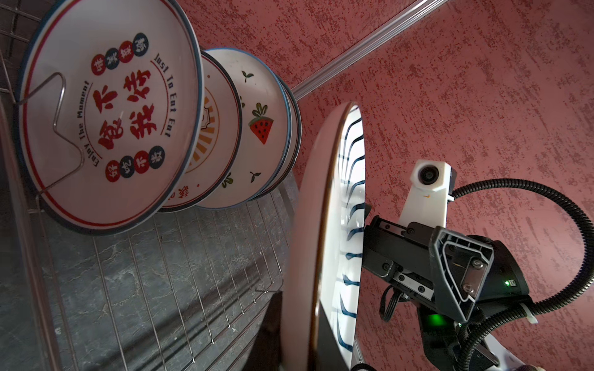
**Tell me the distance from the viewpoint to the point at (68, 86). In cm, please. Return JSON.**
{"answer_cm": 19.6}

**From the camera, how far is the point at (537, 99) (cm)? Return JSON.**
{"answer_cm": 50.0}

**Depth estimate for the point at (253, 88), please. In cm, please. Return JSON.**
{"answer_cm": 29.0}

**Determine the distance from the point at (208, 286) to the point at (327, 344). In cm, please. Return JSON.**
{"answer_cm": 30.9}

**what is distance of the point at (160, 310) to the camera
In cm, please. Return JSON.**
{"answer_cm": 25.6}

